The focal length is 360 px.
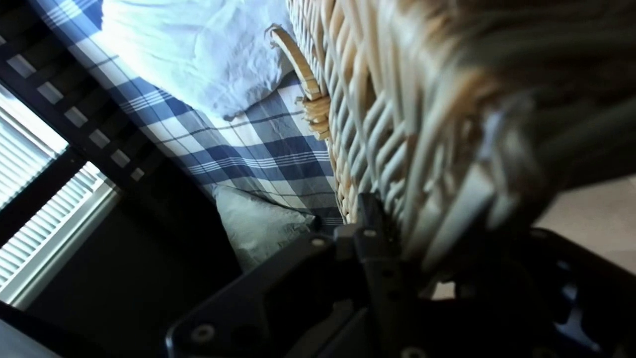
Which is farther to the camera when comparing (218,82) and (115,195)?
(115,195)

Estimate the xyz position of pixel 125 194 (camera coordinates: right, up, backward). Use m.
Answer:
(-0.761, -0.055, -1.422)

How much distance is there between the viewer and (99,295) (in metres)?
1.327

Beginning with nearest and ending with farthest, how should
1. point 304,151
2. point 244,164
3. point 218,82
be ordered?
point 218,82 < point 304,151 < point 244,164

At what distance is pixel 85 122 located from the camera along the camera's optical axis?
129.7 cm

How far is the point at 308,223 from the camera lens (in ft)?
4.348

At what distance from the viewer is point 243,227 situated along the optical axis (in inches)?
56.77

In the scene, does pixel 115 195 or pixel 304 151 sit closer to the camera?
pixel 304 151

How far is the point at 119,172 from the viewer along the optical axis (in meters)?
1.370

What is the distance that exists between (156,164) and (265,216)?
1.712ft

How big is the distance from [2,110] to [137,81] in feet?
1.397

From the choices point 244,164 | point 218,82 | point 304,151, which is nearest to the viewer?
point 218,82

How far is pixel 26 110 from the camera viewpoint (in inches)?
45.68

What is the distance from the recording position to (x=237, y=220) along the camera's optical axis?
1444mm

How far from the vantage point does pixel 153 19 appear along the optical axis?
31.89 inches

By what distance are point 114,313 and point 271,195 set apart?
731mm

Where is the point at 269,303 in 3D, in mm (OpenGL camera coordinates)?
(-13, -31, -94)

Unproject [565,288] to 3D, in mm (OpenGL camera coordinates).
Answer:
(68, -30, -102)

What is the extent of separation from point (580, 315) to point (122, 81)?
137.3cm

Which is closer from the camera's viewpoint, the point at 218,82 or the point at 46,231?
the point at 218,82

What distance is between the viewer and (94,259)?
4.365 feet

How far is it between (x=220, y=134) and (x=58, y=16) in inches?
22.51

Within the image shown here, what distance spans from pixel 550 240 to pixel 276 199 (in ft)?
4.115
